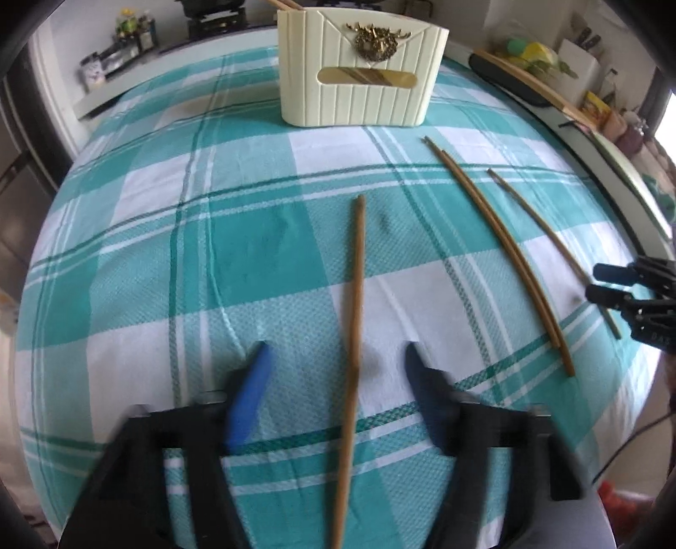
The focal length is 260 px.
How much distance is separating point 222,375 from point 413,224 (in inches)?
6.10

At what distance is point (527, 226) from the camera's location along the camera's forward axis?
0.19 meters

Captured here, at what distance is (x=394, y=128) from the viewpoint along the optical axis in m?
0.24

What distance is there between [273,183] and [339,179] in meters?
0.05

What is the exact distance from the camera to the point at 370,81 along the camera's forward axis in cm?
19.0

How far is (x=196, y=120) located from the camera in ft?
0.78

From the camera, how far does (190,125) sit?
0.768 ft

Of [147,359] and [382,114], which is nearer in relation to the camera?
[147,359]

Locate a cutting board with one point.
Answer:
[537,85]

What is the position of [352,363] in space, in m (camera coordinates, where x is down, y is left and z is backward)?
(0.043, -0.008, -0.129)

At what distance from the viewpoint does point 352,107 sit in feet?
0.70

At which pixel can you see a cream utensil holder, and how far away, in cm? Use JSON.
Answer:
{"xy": [361, 68], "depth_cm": 17.7}

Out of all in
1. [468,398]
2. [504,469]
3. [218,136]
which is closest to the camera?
[468,398]

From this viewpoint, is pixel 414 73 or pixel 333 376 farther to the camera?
pixel 414 73

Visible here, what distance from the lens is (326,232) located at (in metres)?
0.17

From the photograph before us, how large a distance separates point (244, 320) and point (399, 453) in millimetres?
109

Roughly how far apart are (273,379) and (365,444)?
57 millimetres

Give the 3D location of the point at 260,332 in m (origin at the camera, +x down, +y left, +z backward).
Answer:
(0.028, 0.040, -0.134)

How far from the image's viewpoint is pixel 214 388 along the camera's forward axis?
0.384 ft
